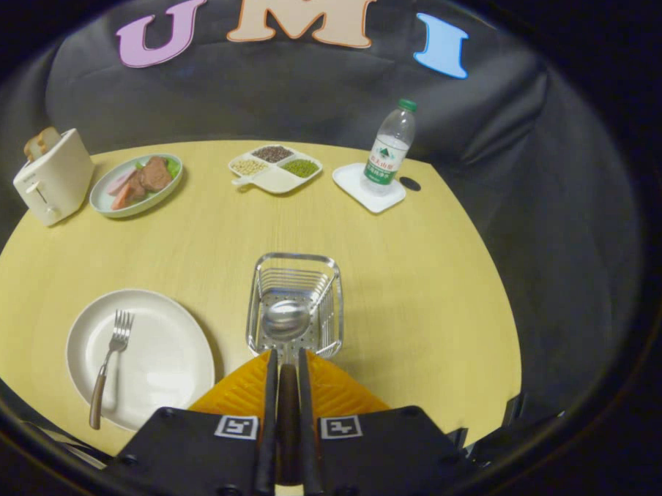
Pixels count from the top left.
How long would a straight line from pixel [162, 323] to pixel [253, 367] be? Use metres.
0.194 m
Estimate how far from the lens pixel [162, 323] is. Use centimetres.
21.9 cm
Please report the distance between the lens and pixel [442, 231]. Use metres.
0.442 m
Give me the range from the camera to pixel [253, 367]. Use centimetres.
10.7 cm
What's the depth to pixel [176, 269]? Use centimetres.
27.8 cm
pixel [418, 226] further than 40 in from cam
no
